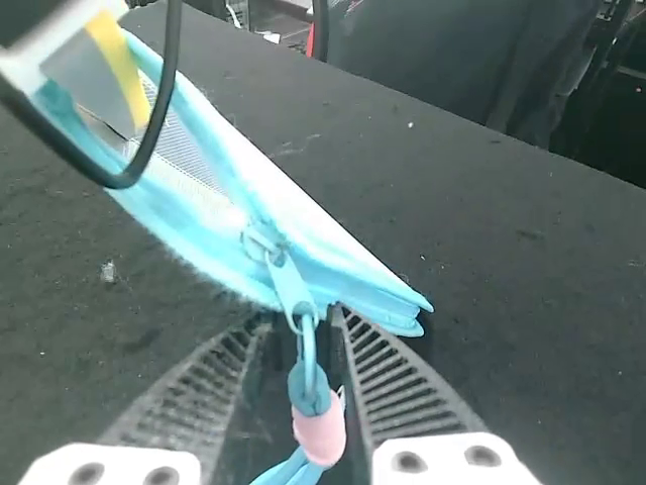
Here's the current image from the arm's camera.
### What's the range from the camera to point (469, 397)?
0.249 m

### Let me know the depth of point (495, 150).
0.419 m

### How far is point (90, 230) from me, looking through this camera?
0.316 m

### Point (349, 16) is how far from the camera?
0.829 m

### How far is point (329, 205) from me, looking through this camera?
0.351 m

